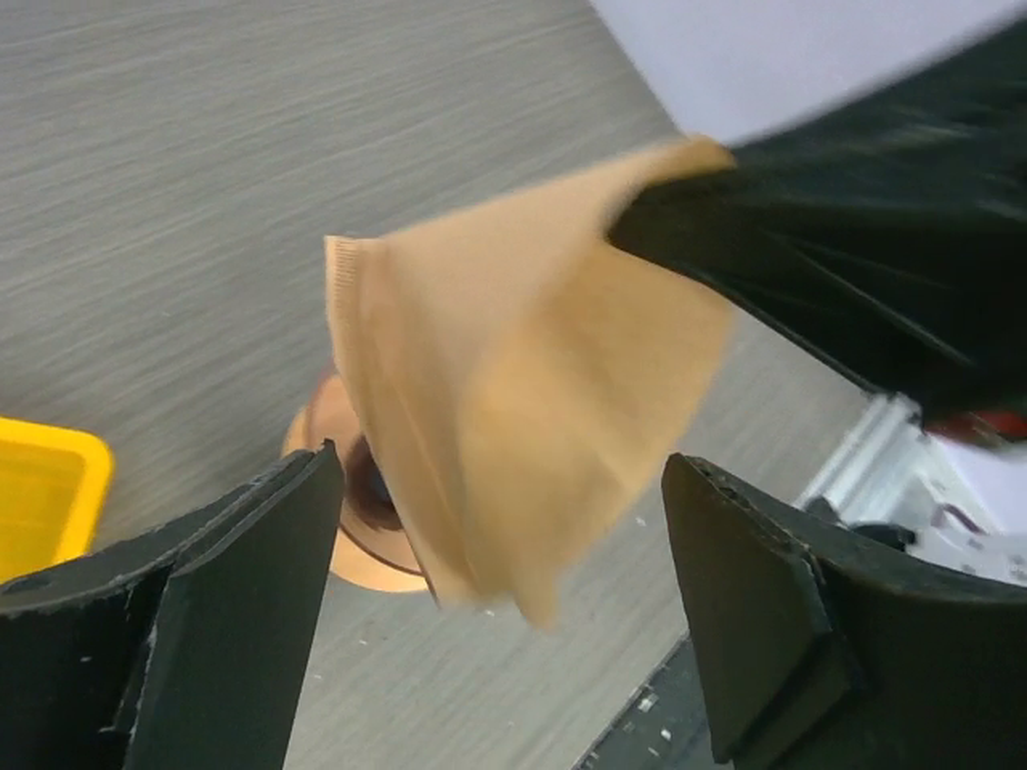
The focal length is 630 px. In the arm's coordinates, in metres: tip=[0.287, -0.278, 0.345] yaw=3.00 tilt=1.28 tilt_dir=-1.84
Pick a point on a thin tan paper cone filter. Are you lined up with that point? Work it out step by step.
Thin tan paper cone filter: at (525, 364)
Spot straight below the gripper: (497, 467)
Offset right in the picture ≈ 0.004 m
Offset up in the picture ≈ 0.024 m
Picture right, in the arm's axes = (cos(yaw), sin(yaw)) = (cos(3.00), sin(3.00)) = (-0.990, 0.141)
Picture up, in the arm's axes = (-sin(yaw), cos(yaw)) = (-0.141, -0.990)
Move = offset right · picture right + offset up · picture up = 0.004 · (-0.990, 0.141) + 0.024 · (-0.141, -0.990) = (-0.007, -0.023) m
Goal = tip + move = (0.287, -0.278) + (-0.007, -0.023) = (0.280, -0.301) m
Distance to move = √((-0.007)² + (-0.023)²) = 0.024 m
Lined up (within 0.02 m)? 0.024 ≥ 0.02, so no
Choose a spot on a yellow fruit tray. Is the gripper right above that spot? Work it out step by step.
Yellow fruit tray: at (55, 469)
Spot straight below the gripper: (497, 467)
Offset right in the picture ≈ -0.157 m
Offset up in the picture ≈ 0.055 m
Picture right, in the arm's axes = (cos(yaw), sin(yaw)) = (cos(3.00), sin(3.00)) = (-0.990, 0.141)
Picture up, in the arm's axes = (-sin(yaw), cos(yaw)) = (-0.141, -0.990)
Move = offset right · picture right + offset up · picture up = -0.157 · (-0.990, 0.141) + 0.055 · (-0.141, -0.990) = (0.148, -0.077) m
Goal = tip + move = (0.287, -0.278) + (0.148, -0.077) = (0.435, -0.355) m
Distance to move = √(0.148² + (-0.077)²) = 0.167 m
Lined up (within 0.02 m)? 0.167 ≥ 0.02, so no
